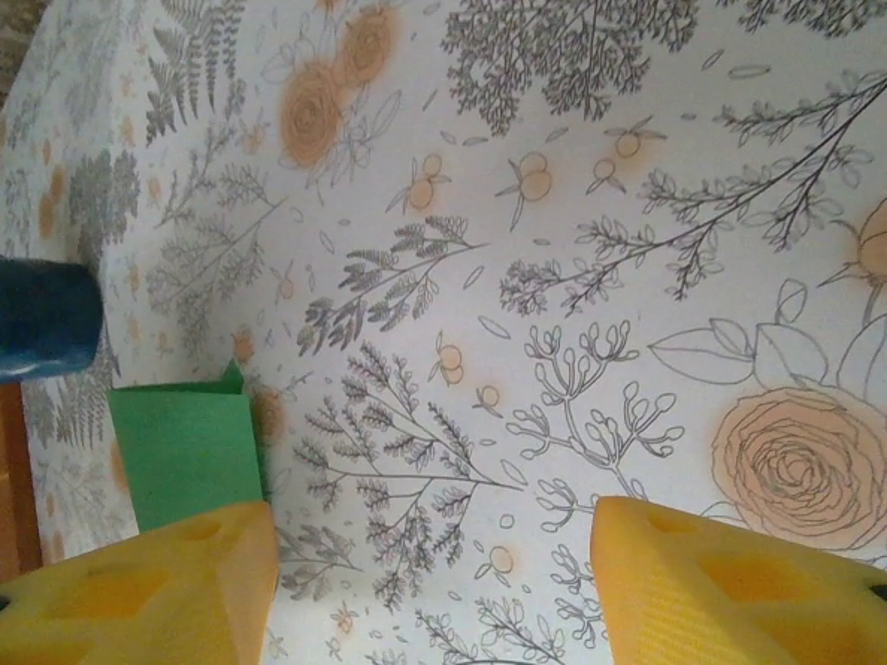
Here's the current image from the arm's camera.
Q1. For the shortest reach from an image edge to the blue mug at <21, 322>, should the arm enter from the left or right edge?
A1. left

Q2. Using clock directions with 12 straight ahead, is the blue mug at <21, 322> nearer 3 o'clock or 9 o'clock for someone behind the camera facing the same way?
A2. 9 o'clock

